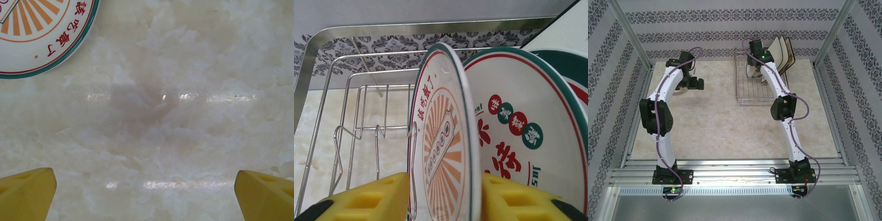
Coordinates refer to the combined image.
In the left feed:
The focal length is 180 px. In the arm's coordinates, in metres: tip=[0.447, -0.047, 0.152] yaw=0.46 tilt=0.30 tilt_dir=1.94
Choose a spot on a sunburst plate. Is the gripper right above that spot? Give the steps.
Sunburst plate: pixel (41, 37)
Going straight down, the gripper lands at: (142, 122)
Gap right in the picture ≈ -0.113 m
Gap up in the picture ≈ 0.099 m
Picture right, in the arm's axes = (cos(yaw), sin(yaw)) = (cos(0.46), sin(0.46)) = (0.896, 0.444)
Picture up, in the arm's axes = (-sin(yaw), cos(yaw)) = (-0.444, 0.896)
Move = gap right × picture right + gap up × picture up = -0.113 × (0.896, 0.444) + 0.099 × (-0.444, 0.896) = (-0.145, 0.039) m
Target = tip + move = (0.447, -0.047) + (-0.145, 0.039) = (0.302, -0.008) m
Distance to move = √((-0.145)² + 0.039²) = 0.150 m
Lined up (within 0.02 m)? 0.150 ≥ 0.02, so no
